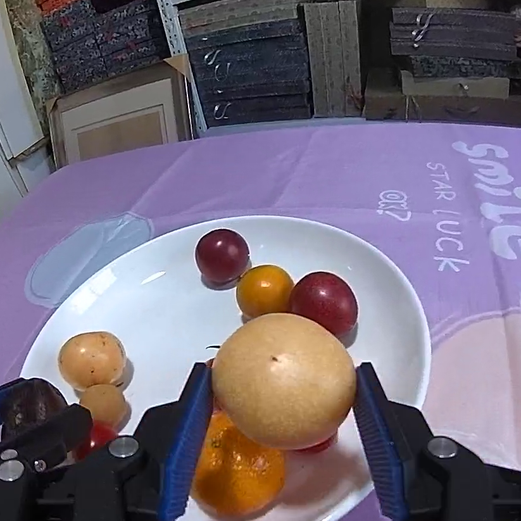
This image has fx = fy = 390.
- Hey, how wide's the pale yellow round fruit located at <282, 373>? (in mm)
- 42 mm
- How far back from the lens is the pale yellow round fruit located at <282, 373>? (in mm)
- 105 mm
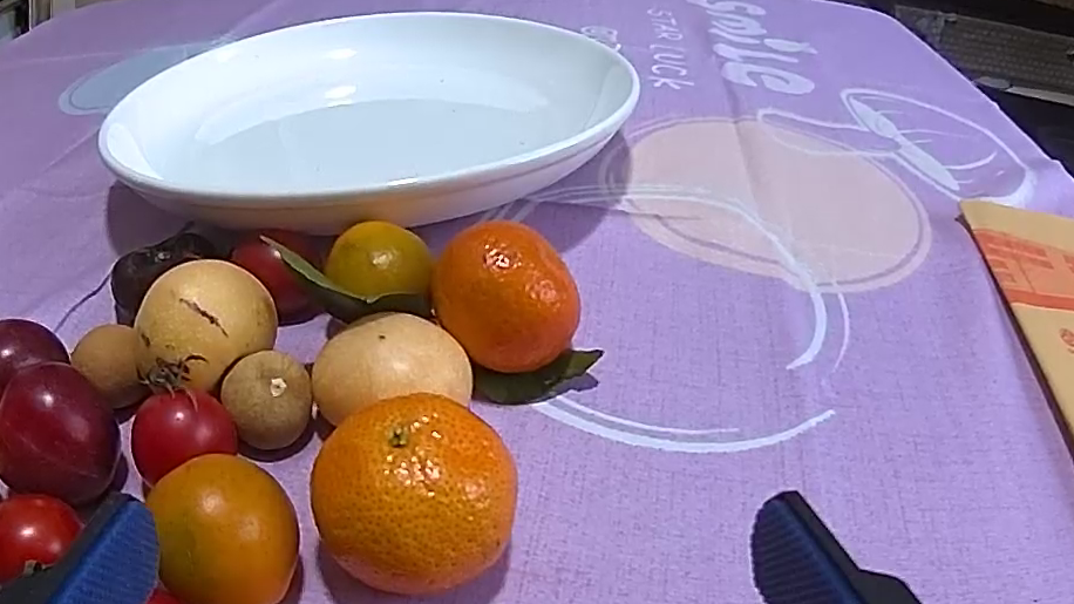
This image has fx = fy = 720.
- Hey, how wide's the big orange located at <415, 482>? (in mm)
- 46 mm
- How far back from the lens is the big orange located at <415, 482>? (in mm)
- 148 mm
